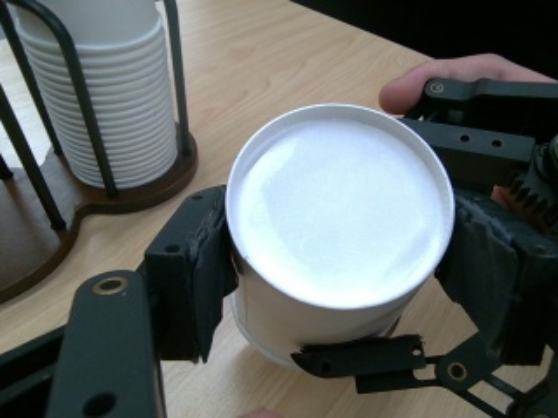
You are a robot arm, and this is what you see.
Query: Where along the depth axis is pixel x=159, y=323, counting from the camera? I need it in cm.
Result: 7.3
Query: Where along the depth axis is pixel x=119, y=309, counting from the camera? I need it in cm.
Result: 6.3
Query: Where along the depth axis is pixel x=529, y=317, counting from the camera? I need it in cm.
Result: 6.8
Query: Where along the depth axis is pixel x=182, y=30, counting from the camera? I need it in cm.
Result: 47.7
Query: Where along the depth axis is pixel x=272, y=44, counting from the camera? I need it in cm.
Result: 47.3
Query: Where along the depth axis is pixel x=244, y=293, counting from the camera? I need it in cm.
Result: 10.0
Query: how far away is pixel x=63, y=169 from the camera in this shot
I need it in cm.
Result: 27.3
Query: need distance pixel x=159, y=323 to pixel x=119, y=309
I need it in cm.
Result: 1.2
